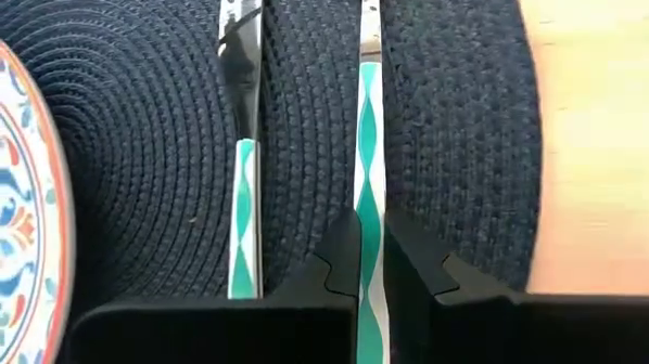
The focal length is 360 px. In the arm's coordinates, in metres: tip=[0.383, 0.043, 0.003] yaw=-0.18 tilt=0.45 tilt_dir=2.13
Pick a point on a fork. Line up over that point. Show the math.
Fork: pixel (370, 161)
Spot straight below the gripper: (384, 224)
Error right in the picture ≈ -0.005 m
Error up in the picture ≈ 0.020 m
Picture right, in the arm's axes = (cos(yaw), sin(yaw)) = (cos(-0.18), sin(-0.18)) = (0.984, -0.179)
Picture up, in the arm's axes = (-sin(yaw), cos(yaw)) = (0.179, 0.984)
Move = error right × picture right + error up × picture up = -0.005 × (0.984, -0.179) + 0.020 × (0.179, 0.984) = (-0.001, 0.021) m
New position = tip + move = (0.383, 0.043) + (-0.001, 0.021) = (0.382, 0.064) m
Length of the move = √((-0.001)² + 0.021²) = 0.021 m
Lined up already (within 0.02 m)? 0.021 ≥ 0.02, so no
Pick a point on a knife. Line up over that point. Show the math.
Knife: pixel (240, 37)
Spot straight below the gripper: (384, 224)
Error right in the picture ≈ -0.055 m
Error up in the picture ≈ 0.066 m
Picture right, in the arm's axes = (cos(yaw), sin(yaw)) = (cos(-0.18), sin(-0.18)) = (0.984, -0.179)
Picture up, in the arm's axes = (-sin(yaw), cos(yaw)) = (0.179, 0.984)
Move = error right × picture right + error up × picture up = -0.055 × (0.984, -0.179) + 0.066 × (0.179, 0.984) = (-0.042, 0.075) m
New position = tip + move = (0.383, 0.043) + (-0.042, 0.075) = (0.341, 0.118) m
Length of the move = √((-0.042)² + 0.075²) = 0.086 m
Lined up already (within 0.02 m)? 0.086 ≥ 0.02, so no
